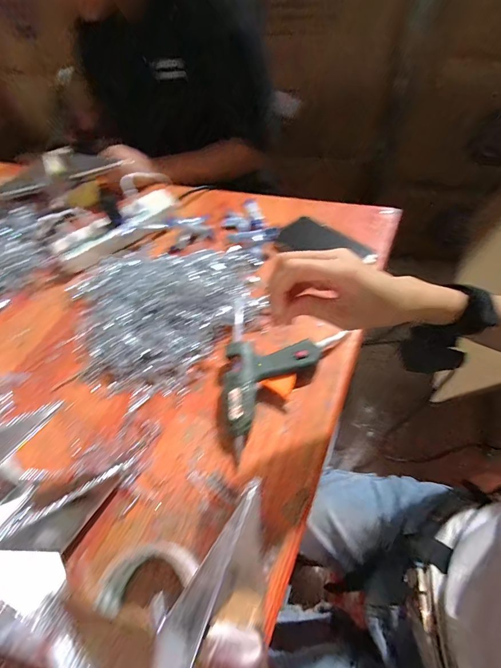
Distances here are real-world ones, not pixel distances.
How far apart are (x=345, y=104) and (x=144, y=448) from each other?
524 mm

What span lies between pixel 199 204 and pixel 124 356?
39.3cm

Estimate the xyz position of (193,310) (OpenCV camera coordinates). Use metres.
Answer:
(-0.075, -0.030, 0.452)

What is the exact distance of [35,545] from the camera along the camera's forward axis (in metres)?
0.317

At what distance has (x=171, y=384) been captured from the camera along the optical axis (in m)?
0.435

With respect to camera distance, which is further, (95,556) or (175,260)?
(175,260)

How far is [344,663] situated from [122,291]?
0.550m

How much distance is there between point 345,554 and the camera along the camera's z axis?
1.499 ft

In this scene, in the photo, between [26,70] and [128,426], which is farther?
[26,70]

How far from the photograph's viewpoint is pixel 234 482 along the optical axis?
0.349 meters

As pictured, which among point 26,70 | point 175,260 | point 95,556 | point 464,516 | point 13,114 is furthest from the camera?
point 13,114

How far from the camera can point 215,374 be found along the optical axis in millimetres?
434

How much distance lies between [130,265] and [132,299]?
98mm

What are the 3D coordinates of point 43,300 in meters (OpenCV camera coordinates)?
(-0.348, -0.056, 0.583)

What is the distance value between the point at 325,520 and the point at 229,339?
0.270 m

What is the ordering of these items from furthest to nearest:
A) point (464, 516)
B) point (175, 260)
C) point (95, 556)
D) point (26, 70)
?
1. point (26, 70)
2. point (175, 260)
3. point (464, 516)
4. point (95, 556)

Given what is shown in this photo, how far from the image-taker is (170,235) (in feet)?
1.988

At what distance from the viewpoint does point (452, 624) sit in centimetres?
30.4

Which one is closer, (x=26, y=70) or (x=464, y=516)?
(x=464, y=516)

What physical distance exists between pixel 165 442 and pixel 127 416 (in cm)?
6.4

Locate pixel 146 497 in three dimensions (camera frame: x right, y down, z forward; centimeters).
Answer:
(-10.7, 16.8, 35.5)

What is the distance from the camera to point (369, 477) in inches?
19.82

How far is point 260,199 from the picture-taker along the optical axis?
2.248 ft
